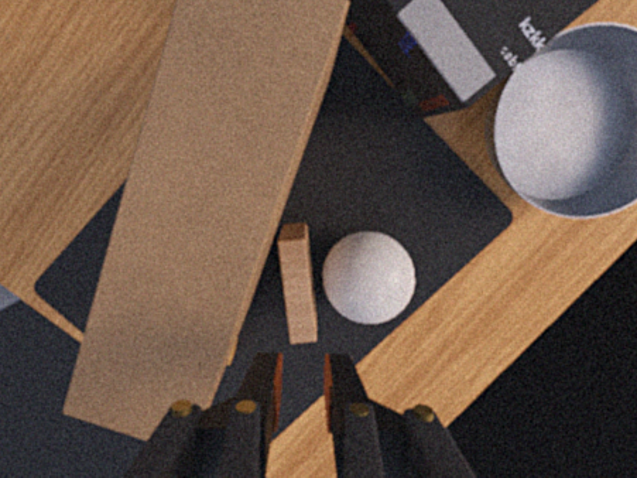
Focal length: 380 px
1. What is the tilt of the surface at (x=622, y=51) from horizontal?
about 74°
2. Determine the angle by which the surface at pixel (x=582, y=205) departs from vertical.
about 15°
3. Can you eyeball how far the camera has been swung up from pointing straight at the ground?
about 14°
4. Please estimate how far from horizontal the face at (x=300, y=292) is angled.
about 0°
